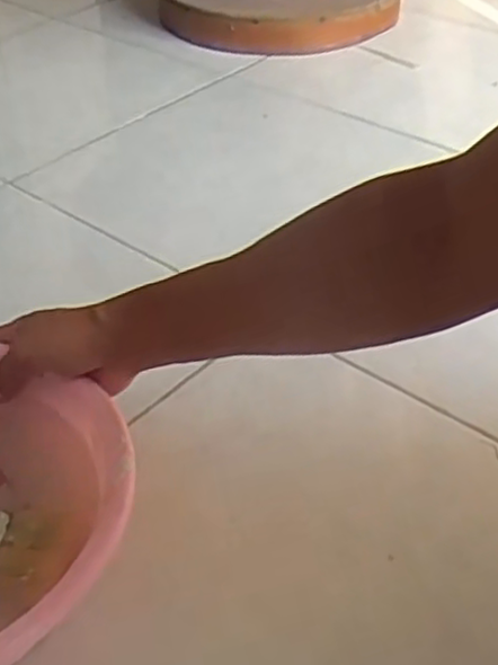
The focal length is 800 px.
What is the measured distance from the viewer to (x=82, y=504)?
0.52 metres

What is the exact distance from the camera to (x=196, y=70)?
4.028ft

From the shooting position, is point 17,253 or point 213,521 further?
point 17,253

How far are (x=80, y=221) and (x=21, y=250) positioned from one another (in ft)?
0.27

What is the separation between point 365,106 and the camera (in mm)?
1116

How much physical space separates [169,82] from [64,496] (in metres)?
0.81

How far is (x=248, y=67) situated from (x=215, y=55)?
0.06 m

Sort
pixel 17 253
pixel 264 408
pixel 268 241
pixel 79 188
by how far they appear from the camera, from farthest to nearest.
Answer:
1. pixel 79 188
2. pixel 17 253
3. pixel 264 408
4. pixel 268 241

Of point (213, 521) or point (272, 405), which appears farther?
point (272, 405)

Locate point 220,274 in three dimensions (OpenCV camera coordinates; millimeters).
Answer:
(-19, -38, 511)

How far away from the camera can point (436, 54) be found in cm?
121.1

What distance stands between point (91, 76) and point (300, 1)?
35.7 centimetres

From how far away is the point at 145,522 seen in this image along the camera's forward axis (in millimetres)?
583

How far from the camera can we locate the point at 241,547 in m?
0.57

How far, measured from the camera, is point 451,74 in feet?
3.82

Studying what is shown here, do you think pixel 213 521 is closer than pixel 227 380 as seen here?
Yes

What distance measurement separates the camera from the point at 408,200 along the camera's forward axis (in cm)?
42.1

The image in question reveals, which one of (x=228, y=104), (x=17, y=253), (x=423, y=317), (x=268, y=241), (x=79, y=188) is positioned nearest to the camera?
(x=423, y=317)

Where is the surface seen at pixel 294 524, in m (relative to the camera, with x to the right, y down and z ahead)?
(0.033, 0.140, 0.587)

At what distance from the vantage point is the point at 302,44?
1.20 m

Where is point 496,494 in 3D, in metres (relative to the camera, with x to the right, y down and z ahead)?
(0.184, 0.120, 0.596)

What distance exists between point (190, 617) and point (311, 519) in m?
0.12

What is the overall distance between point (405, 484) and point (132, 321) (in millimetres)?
245
